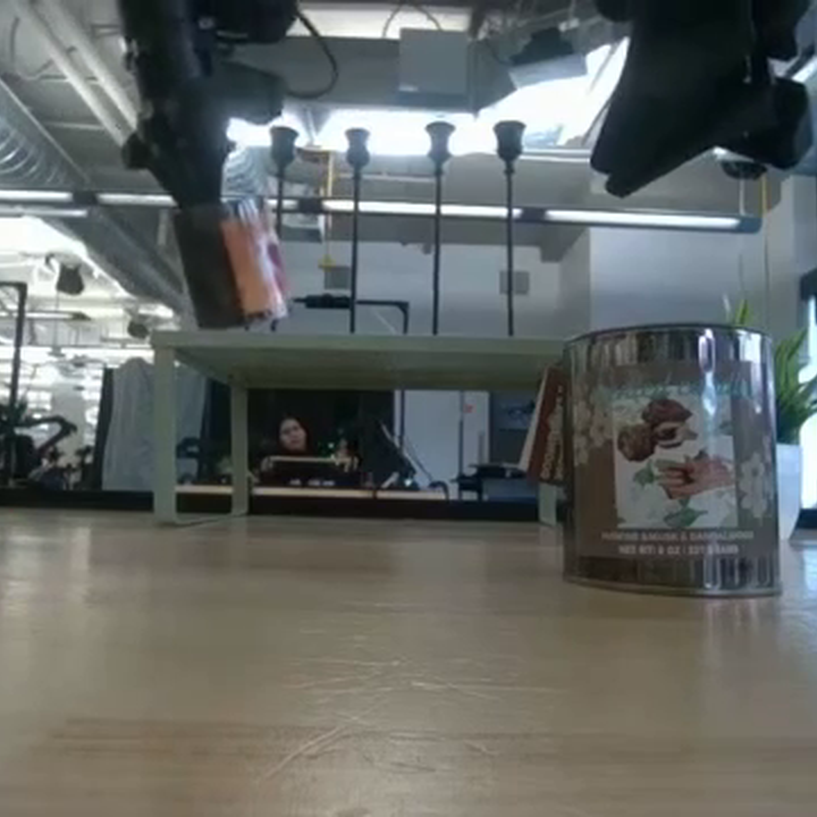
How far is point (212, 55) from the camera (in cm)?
55.3
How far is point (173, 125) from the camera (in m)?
0.50
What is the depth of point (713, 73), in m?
0.30
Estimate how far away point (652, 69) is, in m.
0.31
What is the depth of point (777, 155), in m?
0.38
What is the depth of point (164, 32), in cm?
53.1
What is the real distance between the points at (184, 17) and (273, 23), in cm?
8.2
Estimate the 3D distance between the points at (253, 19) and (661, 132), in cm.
37.8
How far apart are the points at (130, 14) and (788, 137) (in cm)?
44.4
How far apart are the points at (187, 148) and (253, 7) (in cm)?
13.0
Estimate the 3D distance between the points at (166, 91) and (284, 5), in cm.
12.5
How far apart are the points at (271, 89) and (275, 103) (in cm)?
1.0
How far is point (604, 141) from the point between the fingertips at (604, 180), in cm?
1.9
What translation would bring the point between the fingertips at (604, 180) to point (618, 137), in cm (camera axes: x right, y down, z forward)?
0.1, -1.3, -1.7
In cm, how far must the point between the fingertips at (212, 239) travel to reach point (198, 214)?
2.4
